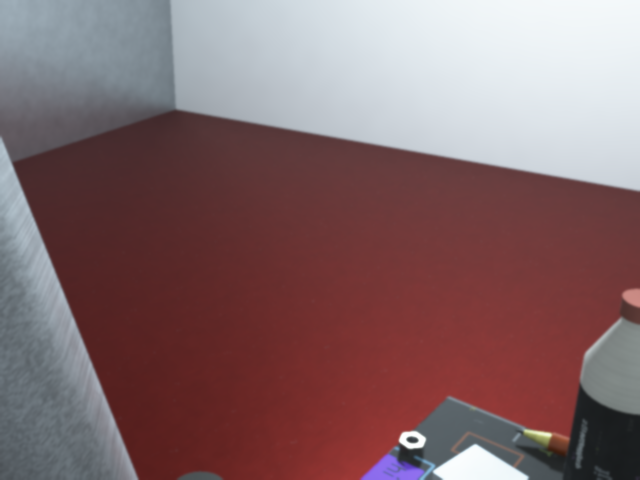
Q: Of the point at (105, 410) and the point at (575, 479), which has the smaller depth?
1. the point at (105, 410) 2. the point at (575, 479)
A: 1
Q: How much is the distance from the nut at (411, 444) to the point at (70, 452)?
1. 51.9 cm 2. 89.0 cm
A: 1
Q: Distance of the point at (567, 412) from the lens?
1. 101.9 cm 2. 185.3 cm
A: 2
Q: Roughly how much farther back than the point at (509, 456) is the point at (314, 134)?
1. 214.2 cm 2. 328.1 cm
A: 2
